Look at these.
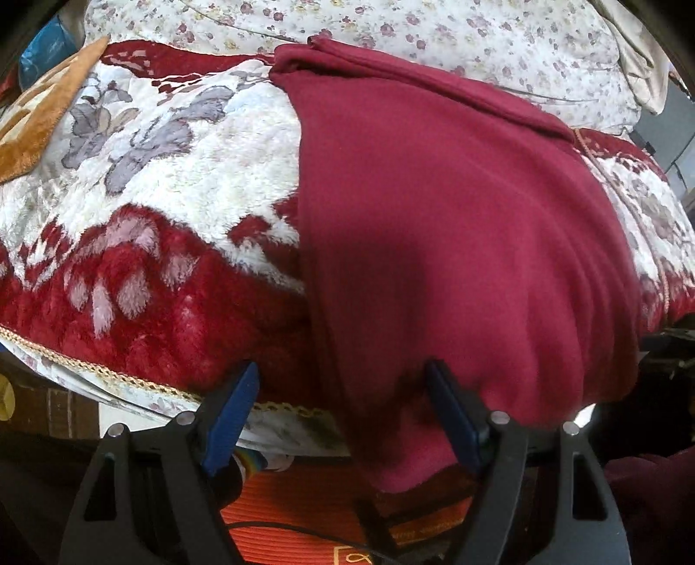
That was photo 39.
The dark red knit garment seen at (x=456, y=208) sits 13.0 centimetres from the camera.
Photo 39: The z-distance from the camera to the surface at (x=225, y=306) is 11.2 centimetres.
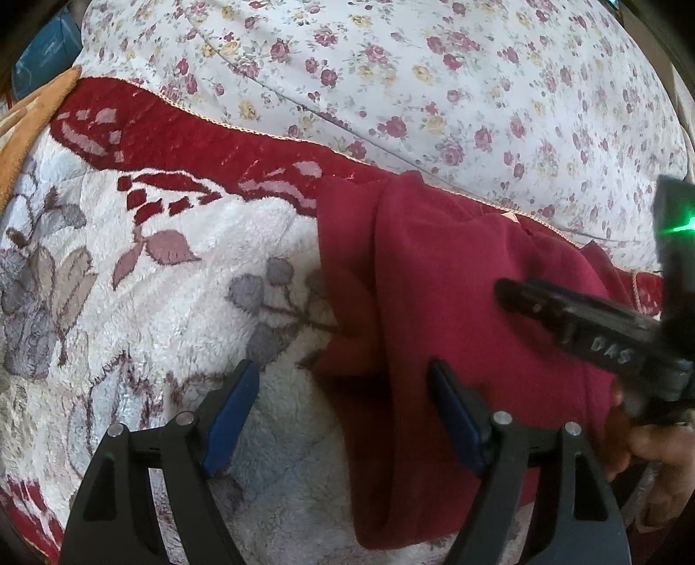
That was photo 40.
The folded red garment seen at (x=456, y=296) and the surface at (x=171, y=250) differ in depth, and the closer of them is the folded red garment seen at (x=456, y=296).
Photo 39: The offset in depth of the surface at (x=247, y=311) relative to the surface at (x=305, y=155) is -2.6 centimetres.
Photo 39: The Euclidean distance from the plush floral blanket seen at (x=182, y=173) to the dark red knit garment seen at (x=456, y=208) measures 16.1 centimetres.
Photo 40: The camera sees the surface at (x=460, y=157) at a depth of 27.3 centimetres.
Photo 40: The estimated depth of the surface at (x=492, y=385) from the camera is 11.1 centimetres.
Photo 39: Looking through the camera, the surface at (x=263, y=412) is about 12.5 centimetres away.
